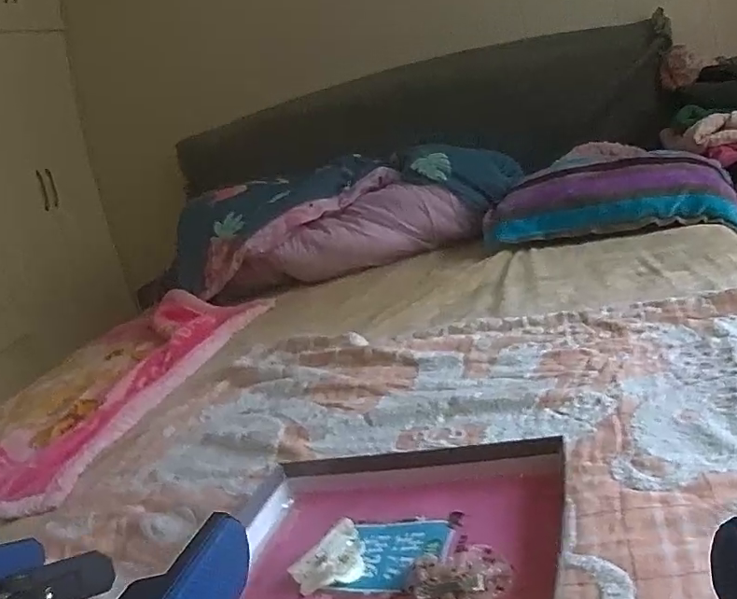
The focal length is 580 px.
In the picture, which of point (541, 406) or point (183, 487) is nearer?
point (541, 406)

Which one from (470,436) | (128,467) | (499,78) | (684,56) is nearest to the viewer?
(470,436)

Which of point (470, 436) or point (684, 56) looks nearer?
point (470, 436)

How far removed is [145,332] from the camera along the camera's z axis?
5.361 ft

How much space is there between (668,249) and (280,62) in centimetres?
204.0

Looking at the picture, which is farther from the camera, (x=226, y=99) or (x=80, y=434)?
(x=226, y=99)

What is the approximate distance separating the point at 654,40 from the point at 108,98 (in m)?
2.677

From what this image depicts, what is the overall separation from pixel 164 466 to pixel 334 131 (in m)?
1.836

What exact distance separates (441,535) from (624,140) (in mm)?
1881

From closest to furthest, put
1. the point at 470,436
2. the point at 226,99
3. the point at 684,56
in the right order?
the point at 470,436 → the point at 684,56 → the point at 226,99

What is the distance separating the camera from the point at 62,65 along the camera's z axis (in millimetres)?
2759

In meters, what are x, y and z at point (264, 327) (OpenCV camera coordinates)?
(-0.246, 0.061, 1.335)

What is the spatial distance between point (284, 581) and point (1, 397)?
7.979 ft

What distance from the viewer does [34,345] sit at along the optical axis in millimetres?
2462

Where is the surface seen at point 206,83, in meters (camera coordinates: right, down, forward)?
(-0.828, -1.062, 2.618)

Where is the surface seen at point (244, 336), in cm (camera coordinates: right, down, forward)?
(-28.8, 8.0, 131.0)

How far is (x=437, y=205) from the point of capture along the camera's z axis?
1500 millimetres

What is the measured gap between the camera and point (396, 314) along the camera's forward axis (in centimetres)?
110.4

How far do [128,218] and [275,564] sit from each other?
9.468 ft

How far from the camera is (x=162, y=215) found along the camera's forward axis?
2.900 metres

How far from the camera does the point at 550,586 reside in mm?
350

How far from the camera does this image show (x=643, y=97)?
6.115 ft

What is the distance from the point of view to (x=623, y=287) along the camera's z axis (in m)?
0.912
